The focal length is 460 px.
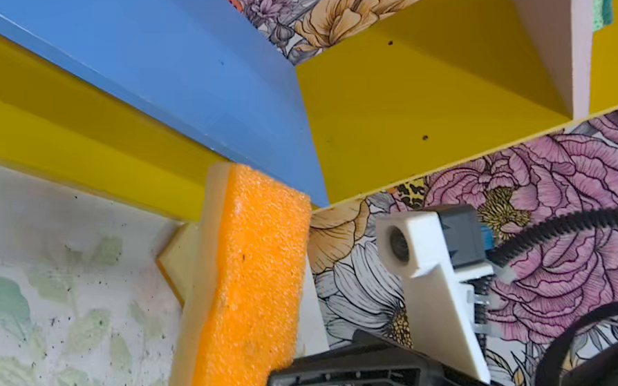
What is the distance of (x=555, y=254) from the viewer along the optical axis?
840 mm

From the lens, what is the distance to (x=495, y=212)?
2.882ft

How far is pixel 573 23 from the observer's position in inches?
14.42

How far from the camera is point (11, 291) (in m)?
0.315

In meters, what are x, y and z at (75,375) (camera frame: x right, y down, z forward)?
(-0.188, 0.139, 0.351)

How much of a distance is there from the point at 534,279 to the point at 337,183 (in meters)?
0.399

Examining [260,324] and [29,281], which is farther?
[29,281]

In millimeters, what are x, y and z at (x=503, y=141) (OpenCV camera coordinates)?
(191, -53, 551)

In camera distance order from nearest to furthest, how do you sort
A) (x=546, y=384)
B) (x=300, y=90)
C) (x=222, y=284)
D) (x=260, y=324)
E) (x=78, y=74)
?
1. (x=222, y=284)
2. (x=260, y=324)
3. (x=78, y=74)
4. (x=546, y=384)
5. (x=300, y=90)

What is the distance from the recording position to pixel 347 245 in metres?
0.957

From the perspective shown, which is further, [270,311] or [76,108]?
[76,108]

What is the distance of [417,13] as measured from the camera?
0.616m

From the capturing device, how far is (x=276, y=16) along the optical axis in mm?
842

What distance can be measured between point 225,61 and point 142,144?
5.35 inches

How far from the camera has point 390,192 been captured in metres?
0.945

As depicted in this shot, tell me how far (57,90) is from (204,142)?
16.1 cm

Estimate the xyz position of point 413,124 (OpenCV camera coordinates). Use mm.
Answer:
(113, -78, 593)

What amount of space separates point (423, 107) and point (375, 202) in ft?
1.233

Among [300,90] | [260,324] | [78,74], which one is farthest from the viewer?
[300,90]

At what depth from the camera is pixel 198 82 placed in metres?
0.390

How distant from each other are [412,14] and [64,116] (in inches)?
17.28

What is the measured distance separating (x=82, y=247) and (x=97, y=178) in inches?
2.62

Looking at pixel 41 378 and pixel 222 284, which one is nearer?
pixel 222 284
